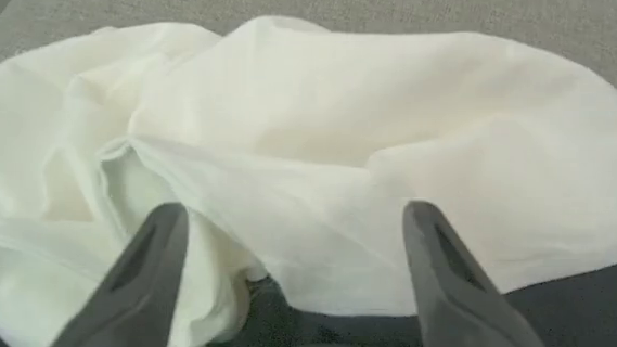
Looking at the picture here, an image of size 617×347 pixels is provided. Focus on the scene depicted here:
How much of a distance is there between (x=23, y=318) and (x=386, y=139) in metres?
0.12

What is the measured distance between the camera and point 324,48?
17.4 centimetres

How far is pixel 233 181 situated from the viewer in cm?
13.2

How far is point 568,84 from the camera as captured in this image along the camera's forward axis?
18.2cm

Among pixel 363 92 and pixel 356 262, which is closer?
pixel 356 262

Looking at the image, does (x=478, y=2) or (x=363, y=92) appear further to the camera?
(x=478, y=2)

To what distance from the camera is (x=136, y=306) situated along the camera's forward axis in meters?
0.08

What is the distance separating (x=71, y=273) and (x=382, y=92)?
10.6 cm

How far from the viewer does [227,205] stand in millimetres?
130

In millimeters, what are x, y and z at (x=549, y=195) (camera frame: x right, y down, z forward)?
(79, 8, 175)

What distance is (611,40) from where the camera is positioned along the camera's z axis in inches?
11.68

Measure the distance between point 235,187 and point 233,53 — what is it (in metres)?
0.07

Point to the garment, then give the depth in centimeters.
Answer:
(320, 123), 16.9 centimeters

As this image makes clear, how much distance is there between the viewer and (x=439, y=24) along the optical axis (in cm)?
28.3

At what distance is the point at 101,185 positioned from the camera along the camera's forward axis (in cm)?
14.6

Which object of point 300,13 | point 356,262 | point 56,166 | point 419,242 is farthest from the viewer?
point 300,13

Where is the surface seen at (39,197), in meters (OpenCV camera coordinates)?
(-0.080, 0.007, 0.158)

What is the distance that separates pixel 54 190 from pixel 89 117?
2.7 centimetres
